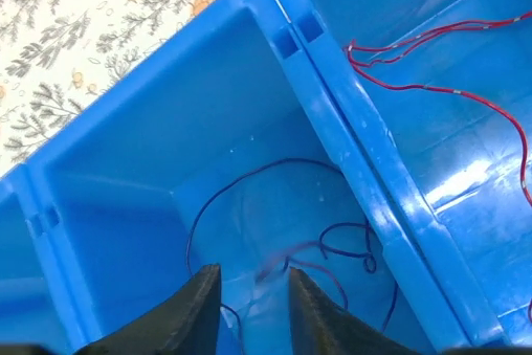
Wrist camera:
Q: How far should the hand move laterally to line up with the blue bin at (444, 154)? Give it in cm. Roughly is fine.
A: right: 11 cm
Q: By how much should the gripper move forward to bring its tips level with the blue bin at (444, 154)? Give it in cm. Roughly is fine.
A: approximately 10 cm
